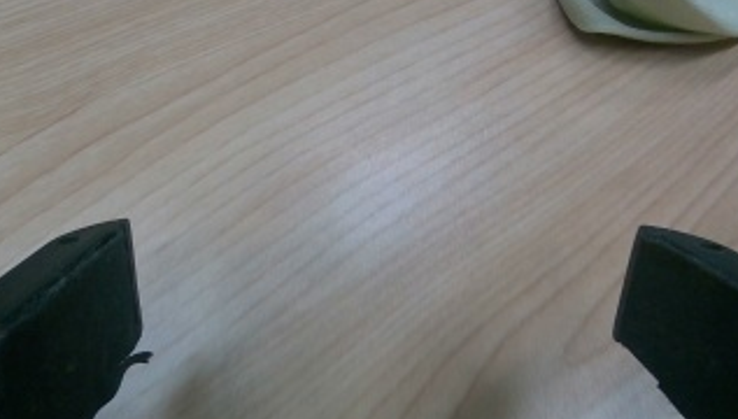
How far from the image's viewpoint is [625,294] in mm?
91

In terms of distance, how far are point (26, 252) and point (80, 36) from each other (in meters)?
0.079

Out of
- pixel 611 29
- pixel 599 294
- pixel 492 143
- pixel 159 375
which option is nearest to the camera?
pixel 159 375

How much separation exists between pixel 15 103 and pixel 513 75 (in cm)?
15.3

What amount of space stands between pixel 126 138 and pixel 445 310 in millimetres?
99

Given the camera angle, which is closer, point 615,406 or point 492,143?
point 615,406

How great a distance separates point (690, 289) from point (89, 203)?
130 millimetres

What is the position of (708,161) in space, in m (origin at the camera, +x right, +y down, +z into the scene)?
(0.102, -0.014, 0.161)

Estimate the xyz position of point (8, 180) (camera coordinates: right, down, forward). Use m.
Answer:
(-0.096, -0.008, 0.127)

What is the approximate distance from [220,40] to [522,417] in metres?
0.140

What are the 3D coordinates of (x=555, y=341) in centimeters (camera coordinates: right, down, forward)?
(4.4, 3.2, 12.4)

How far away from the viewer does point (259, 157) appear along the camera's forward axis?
141mm

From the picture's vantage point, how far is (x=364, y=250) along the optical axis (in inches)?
5.10

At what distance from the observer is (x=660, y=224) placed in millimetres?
146

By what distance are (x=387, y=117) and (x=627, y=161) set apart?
0.072 m

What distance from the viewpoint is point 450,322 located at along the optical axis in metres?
0.122

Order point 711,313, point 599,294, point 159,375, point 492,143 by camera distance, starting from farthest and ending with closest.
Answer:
point 492,143, point 599,294, point 159,375, point 711,313

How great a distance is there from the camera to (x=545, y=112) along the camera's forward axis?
163 millimetres

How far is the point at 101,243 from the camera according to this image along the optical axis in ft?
0.246

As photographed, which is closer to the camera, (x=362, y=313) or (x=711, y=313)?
(x=711, y=313)

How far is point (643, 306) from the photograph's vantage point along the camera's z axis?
0.087m

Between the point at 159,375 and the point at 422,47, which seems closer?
the point at 159,375

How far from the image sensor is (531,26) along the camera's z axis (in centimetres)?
18.5
